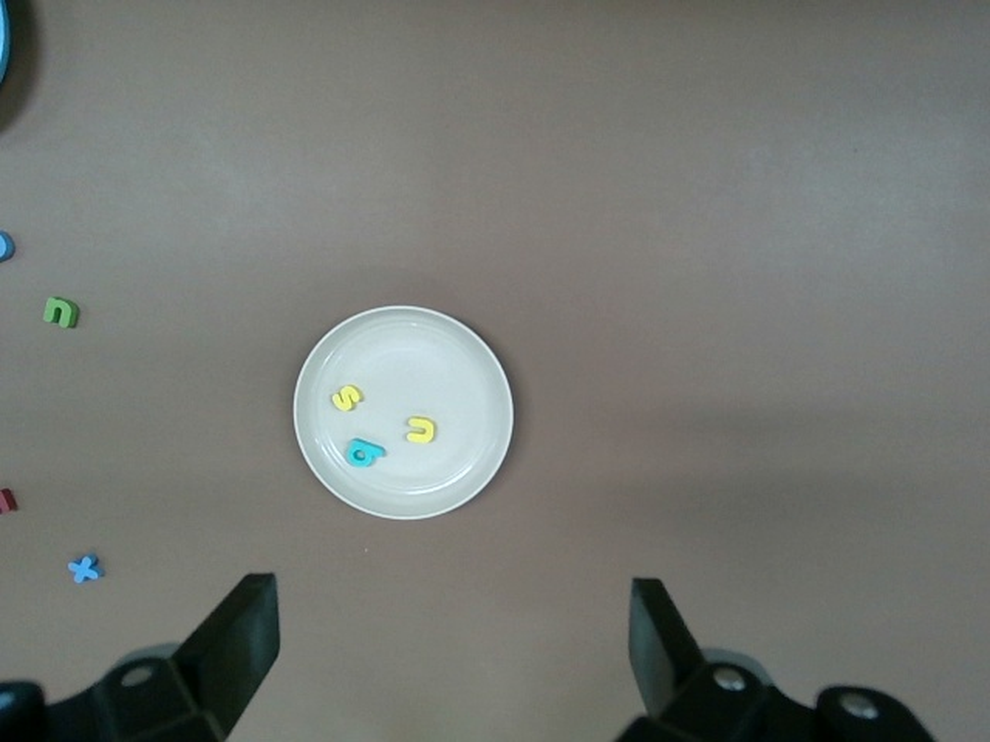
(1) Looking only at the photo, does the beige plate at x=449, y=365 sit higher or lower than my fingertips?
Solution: Higher
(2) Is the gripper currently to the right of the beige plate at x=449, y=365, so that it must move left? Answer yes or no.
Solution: Yes
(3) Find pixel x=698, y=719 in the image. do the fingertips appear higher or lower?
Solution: Higher
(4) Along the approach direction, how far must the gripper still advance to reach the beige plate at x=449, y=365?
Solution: Roughly 39.4 cm
